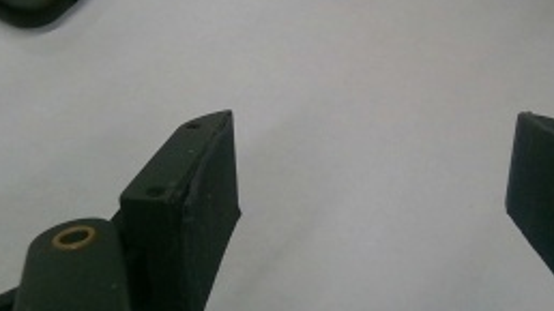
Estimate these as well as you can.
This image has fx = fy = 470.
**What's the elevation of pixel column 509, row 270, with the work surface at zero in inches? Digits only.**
0.0

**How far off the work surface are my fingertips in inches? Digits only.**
2.6

